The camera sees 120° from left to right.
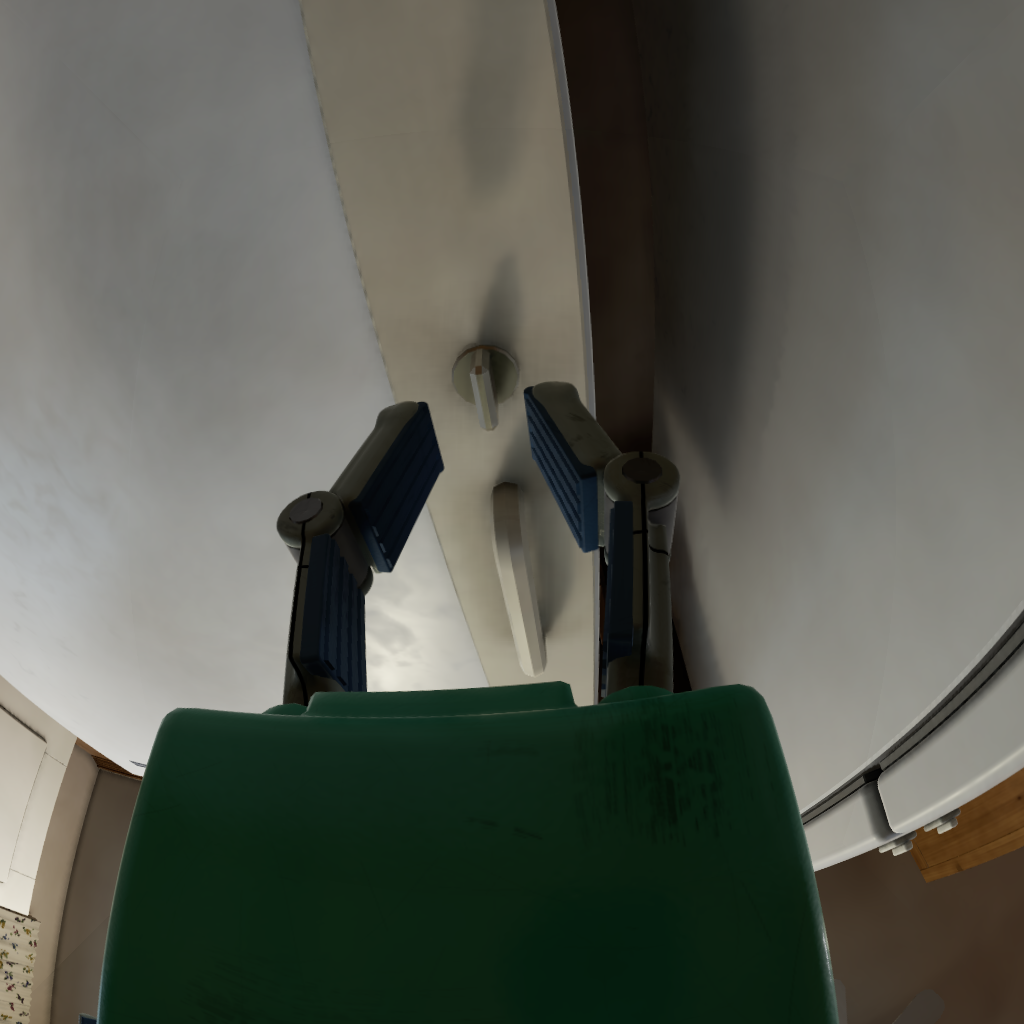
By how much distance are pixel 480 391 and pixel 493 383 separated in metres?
0.01

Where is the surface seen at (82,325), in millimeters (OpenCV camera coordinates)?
(-180, -78, 138)

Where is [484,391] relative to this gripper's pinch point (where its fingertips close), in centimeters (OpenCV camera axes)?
(-0.1, -2.1, 2.4)

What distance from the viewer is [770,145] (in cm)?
28.8

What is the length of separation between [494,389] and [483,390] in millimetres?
12

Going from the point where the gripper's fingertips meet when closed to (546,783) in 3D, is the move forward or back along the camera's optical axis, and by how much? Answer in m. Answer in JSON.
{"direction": "back", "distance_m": 0.088}

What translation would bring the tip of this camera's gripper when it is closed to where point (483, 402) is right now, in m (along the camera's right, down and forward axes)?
(-0.001, -0.018, 0.027)

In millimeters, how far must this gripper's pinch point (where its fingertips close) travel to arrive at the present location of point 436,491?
80

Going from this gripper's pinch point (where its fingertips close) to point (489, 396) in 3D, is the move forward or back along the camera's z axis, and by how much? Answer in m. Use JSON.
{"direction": "forward", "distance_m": 0.026}

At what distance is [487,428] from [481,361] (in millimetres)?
22

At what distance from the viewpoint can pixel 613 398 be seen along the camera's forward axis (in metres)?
1.03

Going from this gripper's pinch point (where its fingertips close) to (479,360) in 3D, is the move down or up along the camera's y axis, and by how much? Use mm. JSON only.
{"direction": "up", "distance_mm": 31}

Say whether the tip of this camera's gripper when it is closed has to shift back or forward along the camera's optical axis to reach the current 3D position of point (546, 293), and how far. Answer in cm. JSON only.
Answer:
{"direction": "forward", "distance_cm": 2.2}

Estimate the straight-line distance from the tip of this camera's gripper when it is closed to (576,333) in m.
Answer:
0.06

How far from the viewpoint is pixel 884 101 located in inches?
5.90

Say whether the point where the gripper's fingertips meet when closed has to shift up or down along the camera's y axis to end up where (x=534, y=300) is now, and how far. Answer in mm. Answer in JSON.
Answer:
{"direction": "up", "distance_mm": 52}

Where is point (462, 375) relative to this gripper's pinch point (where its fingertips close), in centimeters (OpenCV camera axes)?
(-0.9, -3.1, 3.9)

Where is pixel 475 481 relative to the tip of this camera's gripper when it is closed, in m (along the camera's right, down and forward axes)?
(-0.007, 0.004, 0.073)

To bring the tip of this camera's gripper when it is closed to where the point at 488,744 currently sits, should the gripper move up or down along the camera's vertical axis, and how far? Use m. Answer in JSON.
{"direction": "down", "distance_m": 0.038}

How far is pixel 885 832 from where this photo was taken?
0.782ft
